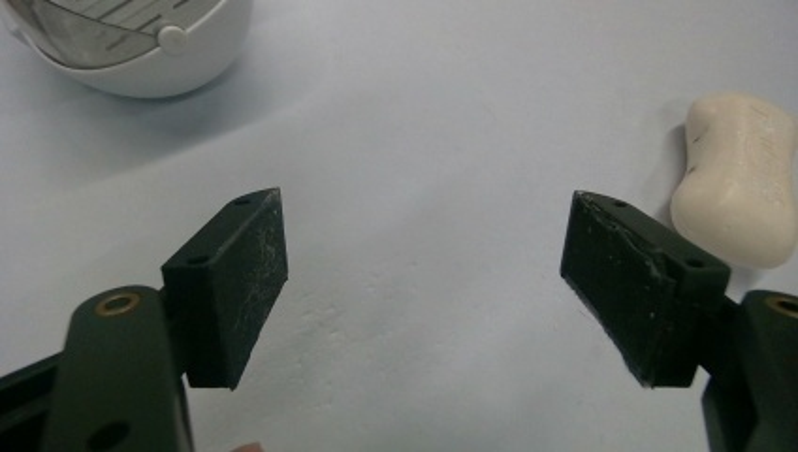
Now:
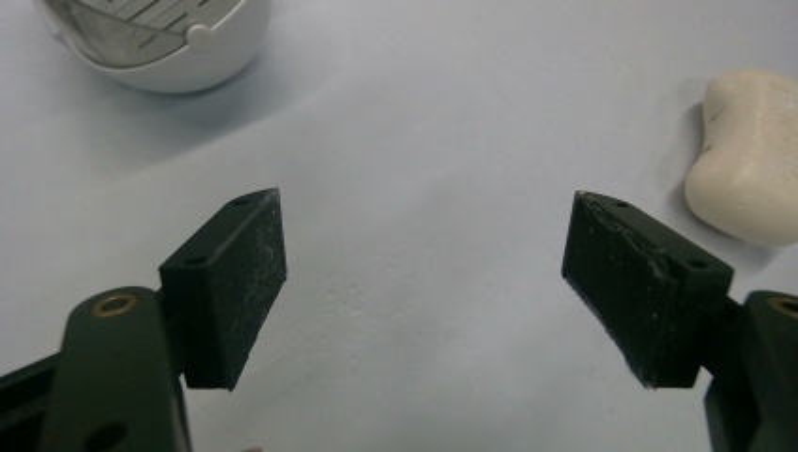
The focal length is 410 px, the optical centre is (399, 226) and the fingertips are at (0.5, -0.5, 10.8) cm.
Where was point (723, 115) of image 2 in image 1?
[706, 137]
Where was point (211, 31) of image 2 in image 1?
[186, 33]
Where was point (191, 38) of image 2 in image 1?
[163, 40]
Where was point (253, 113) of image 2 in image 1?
[231, 122]
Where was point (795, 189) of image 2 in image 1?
[778, 211]
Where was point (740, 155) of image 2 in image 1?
[724, 177]
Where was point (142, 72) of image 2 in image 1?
[108, 74]
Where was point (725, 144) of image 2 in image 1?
[709, 166]
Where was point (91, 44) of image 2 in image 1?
[53, 42]
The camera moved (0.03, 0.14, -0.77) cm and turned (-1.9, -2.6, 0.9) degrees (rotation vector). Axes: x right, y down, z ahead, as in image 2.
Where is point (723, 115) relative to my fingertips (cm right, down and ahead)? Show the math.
Same point in image 1: (706, 137)
Lens distortion: small
Corrected for the turn = (706, 137) rotated by (1.9, 2.6, -0.9) degrees = (737, 114)
Parallax in x = 737 - 723 = 14 px
Pixels from centre = 737 - 399 = 338 px
Depth = (focal length · move right - pixels from centre · move ahead) / parallax = (410 · 0.03 - 338 · (-0.77)) / 14 = (12.3 - (-260.26)) / 14 = 272.56 / 14 = 19.5 cm
Right of the camera ≈ 15.6 cm
Down from the camera ≈ -5.3 cm
From the fingertips = (right, down, depth) - fingertips = (15.6, -5.3, 19.5) - (0.5, -0.5, 10.8) = (15.1, -4.8, 8.7) cm
Would the fingertips close on that exact spot? no
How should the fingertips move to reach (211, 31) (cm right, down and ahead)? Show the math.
Same point in image 1: (186, 33)
Lens distortion: small
Corrected for the turn = (186, 33) rotated by (1.9, 2.6, -0.9) degrees = (203, 24)
Parallax in x = 203 - 211 = -8 px, too small to triangulate
Depth ≈ 15.8 cm
Right of the camera = (x - centre x) · depth / focal length = (211 - 399) · 15.8 / 410 = -7.2 cm
Down from the camera = (y - centre y) · depth / focal length = (31 - 226) · 15.8 / 410 = -7.5 cm
From the fingertips = (right, down, depth) - fingertips = (-7.2, -7.5, 15.8) - (0.5, -0.5, 10.8) = (-7.7, -7.0, 5.0) cm
Would the fingertips close on that exact spot? no
